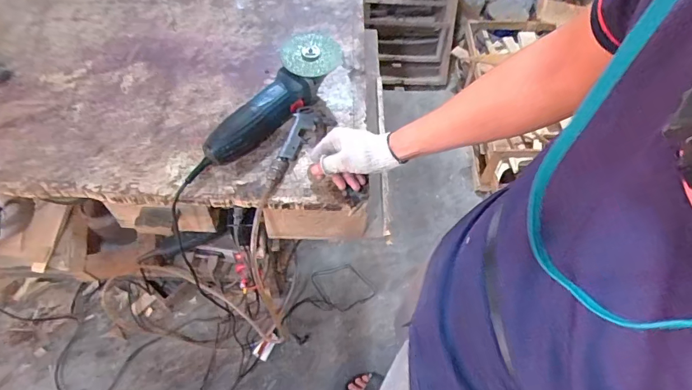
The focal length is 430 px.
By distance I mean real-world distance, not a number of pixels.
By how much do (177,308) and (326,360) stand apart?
0.46 metres

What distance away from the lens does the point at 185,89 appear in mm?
736

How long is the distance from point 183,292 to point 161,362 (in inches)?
7.79

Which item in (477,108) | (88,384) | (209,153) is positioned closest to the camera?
(477,108)

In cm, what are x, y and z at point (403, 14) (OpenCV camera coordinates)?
(23.6, -73.4, 174.3)

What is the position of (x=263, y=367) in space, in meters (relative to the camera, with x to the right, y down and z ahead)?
(-0.231, 0.482, 1.197)

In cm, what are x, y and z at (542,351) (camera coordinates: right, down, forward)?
(14.6, 11.6, 31.9)

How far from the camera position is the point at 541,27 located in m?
1.57

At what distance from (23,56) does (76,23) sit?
11.4cm

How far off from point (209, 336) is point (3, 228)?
626 mm

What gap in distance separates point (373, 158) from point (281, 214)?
17.8cm

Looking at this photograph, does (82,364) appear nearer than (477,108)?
No

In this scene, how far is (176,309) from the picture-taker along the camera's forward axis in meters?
1.24

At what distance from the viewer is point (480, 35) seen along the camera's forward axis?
1.66m

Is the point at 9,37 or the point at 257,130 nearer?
the point at 257,130

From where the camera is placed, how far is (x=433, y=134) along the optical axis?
21.88 inches

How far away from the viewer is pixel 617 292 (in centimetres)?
25.7

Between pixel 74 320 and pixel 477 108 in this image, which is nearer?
pixel 477 108

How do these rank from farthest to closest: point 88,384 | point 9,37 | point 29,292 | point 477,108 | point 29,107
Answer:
point 29,292 > point 88,384 > point 9,37 > point 29,107 > point 477,108

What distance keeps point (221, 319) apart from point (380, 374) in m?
0.48

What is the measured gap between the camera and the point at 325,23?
0.84m

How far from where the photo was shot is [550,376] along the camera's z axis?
1.032ft

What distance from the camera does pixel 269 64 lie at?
2.551ft
